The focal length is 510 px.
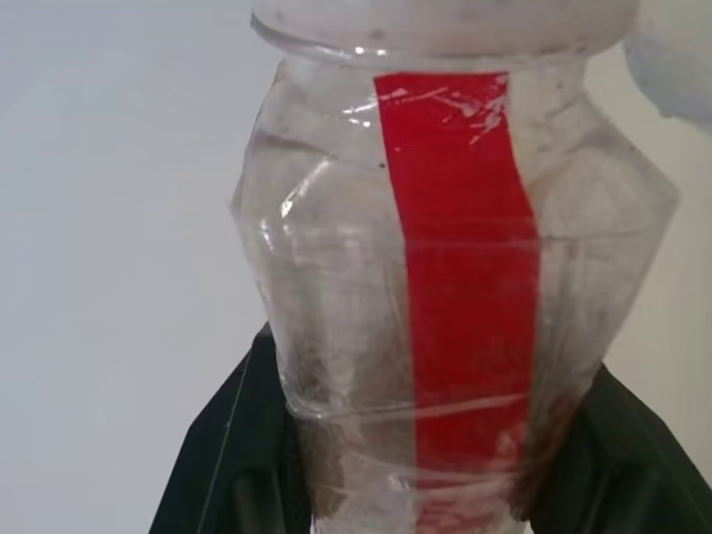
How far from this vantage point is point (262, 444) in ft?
0.207

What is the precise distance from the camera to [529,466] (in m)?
0.065

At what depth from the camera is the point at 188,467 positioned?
60 millimetres

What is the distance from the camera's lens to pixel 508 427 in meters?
0.061

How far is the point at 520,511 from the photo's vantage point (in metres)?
0.072

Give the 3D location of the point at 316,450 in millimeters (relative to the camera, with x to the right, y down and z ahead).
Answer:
(-5, 25, 67)

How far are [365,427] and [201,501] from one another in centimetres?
2.1

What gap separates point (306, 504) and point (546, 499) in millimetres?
35

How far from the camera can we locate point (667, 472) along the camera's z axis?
0.061 metres

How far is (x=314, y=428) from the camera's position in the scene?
64 millimetres

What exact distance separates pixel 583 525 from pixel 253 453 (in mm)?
44

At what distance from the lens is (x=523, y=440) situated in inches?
2.44

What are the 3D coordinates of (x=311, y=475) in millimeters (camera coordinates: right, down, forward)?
(-6, 30, 71)

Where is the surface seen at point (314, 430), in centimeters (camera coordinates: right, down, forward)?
(-0.5, 2.1, 6.5)

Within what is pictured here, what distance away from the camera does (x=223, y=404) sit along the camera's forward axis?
67mm
